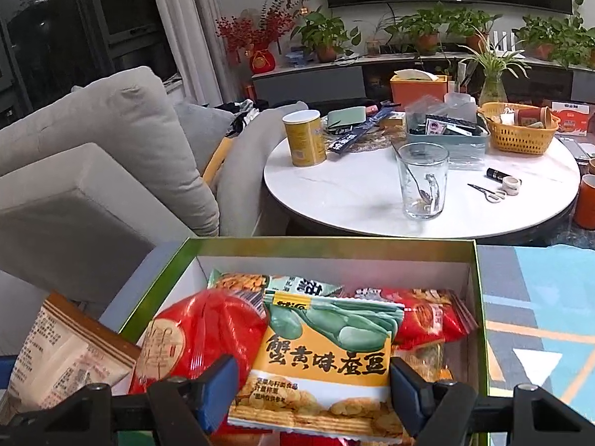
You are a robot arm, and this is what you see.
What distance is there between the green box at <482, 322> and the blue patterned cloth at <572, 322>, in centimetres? 13.8 centimetres
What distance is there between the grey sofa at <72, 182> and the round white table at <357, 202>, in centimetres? 47.9 centimetres
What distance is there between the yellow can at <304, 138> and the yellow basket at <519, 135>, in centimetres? 48.7 centimetres
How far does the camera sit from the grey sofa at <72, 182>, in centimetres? 37.4 centimetres
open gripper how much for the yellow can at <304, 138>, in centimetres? 8.0 centimetres
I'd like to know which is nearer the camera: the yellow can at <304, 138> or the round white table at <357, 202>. the round white table
